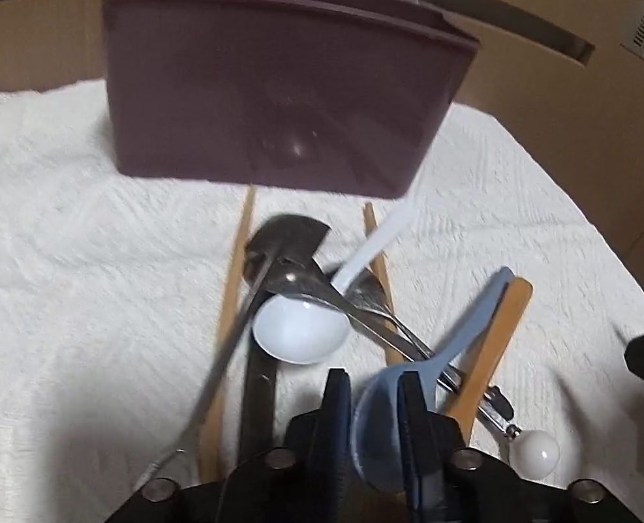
Question: Between point 267,186 and point 381,368, which is at greater depth?
Answer: Point 267,186.

Question: Judging by depth only, is point 250,80 nearer to the viewer than point 56,300? (Y/N)
Answer: N.

Question: What's the distance to point 396,28 from the camera position?
Answer: 6.0 inches.

Question: Which is nearest the camera out of point 609,67 and point 299,132?
Answer: Point 299,132.

Question: Straight-line distance, point 299,132 to point 609,67?
Answer: 17.3 inches.

Question: In three-dimensional space, how far apart are point 267,186 and point 381,368?
Answer: 4.6 inches.

Question: Point 56,300 to point 396,28, how far?
Answer: 7.3 inches.

